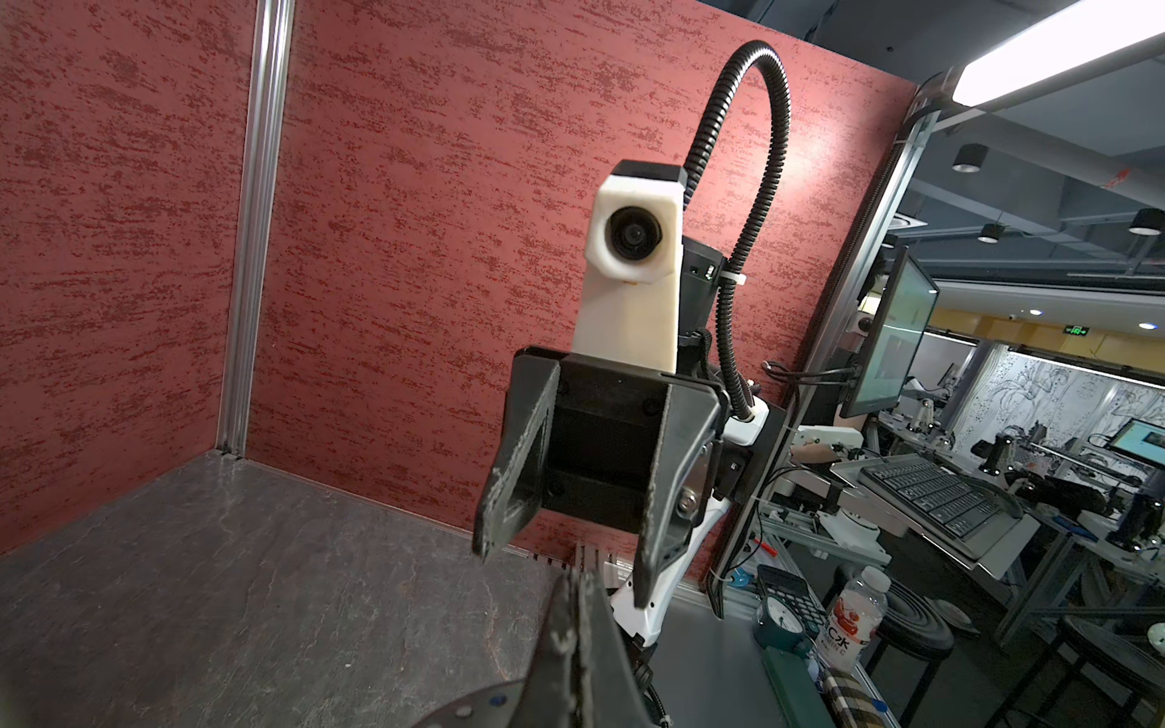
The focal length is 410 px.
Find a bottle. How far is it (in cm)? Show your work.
Pixel: (859, 608)
Opposite edges: (827, 664), (880, 571)
Span in the image = sqrt((880 - 827)^2 + (664 - 571)^2) = 107 px
Real span: about 17.9 cm
Distance from the camera = focal length * real span / span in the image = 410 * 17.9 / 107 = 68.6 cm
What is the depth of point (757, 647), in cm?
75.5
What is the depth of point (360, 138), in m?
0.70
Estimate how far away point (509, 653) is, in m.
0.60
